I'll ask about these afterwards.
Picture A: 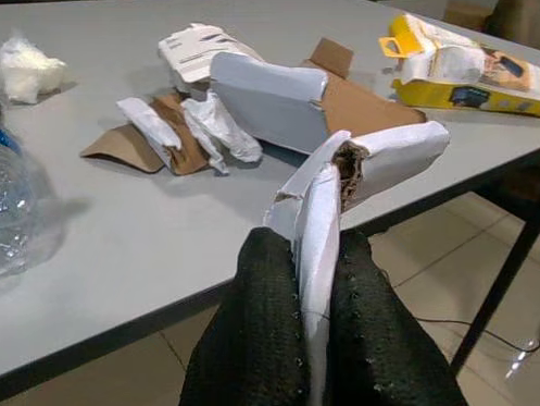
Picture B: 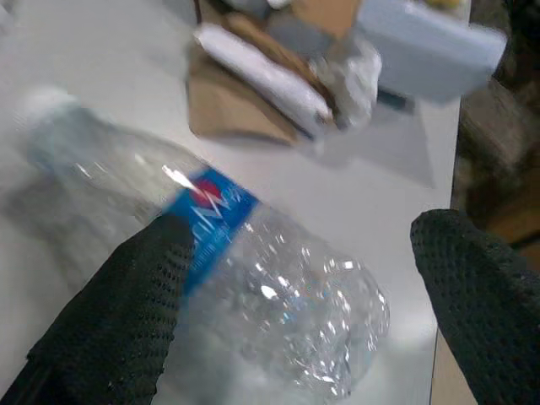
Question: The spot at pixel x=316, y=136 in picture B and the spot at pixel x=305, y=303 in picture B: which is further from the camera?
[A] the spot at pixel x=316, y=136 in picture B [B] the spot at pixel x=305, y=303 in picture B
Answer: A

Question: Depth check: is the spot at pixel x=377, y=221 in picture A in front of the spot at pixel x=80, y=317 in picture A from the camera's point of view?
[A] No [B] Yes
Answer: A

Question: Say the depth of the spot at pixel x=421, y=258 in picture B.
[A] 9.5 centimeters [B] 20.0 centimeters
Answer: A

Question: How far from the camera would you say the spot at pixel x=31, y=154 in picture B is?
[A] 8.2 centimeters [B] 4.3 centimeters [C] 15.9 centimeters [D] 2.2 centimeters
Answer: C

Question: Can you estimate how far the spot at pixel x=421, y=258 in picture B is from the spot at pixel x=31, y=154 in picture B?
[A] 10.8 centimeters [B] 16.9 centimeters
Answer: B

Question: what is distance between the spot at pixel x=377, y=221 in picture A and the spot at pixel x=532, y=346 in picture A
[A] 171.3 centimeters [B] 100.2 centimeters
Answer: B

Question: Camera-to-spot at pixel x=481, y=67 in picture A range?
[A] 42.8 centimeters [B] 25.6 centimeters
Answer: A

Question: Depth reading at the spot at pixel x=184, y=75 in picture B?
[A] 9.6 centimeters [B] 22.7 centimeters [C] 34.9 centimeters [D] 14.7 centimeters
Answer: B

